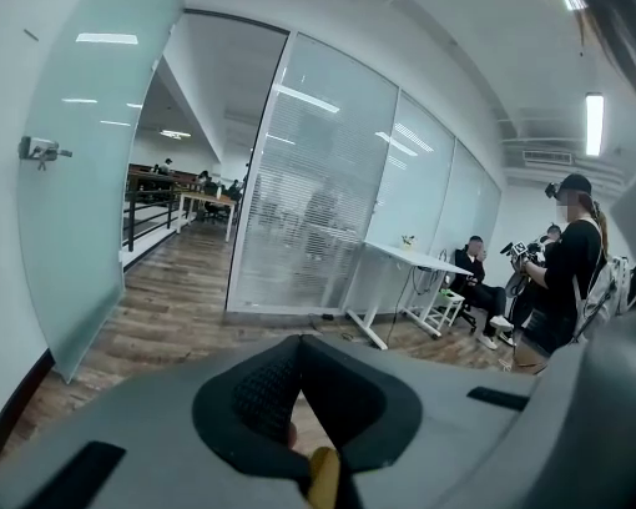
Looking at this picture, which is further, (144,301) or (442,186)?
(442,186)

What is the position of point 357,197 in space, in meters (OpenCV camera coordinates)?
(0.384, -0.545, 1.766)

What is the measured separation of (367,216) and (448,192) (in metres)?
1.593

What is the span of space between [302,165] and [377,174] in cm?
80.7

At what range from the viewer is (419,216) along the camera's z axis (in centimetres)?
224.4

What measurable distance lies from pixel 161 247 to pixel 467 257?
492.6 cm

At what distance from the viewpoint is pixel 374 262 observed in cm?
205.5

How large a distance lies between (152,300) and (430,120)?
3.688 m

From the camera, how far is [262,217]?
144.3cm

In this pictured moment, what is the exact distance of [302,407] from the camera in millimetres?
885

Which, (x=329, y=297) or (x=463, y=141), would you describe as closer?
(x=329, y=297)

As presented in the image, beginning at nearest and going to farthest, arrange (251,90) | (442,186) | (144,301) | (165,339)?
(165,339), (144,301), (442,186), (251,90)

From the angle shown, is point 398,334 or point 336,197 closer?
point 336,197

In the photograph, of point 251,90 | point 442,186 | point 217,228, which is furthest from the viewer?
point 217,228

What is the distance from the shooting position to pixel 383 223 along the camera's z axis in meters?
1.997

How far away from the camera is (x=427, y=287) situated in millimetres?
2641

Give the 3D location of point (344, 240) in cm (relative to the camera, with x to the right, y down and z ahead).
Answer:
(26.3, -13.9, 183.9)

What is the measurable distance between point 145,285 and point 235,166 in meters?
3.353

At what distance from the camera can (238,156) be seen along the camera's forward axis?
3.765 m

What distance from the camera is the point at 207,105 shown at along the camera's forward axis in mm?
3075

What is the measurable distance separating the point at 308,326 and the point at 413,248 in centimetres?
147.1

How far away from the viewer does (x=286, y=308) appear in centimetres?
177.8

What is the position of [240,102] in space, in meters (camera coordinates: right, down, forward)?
(-1.698, -3.412, 3.284)
